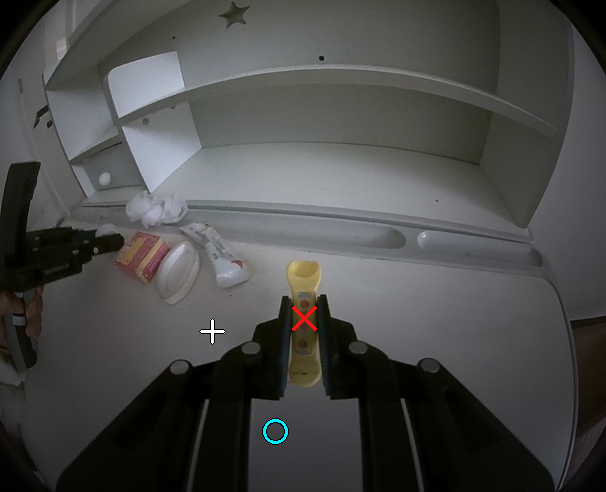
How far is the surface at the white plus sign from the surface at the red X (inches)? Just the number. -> 2
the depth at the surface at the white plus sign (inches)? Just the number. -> 5
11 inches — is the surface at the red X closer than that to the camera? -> yep
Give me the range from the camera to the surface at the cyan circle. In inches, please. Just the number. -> 3
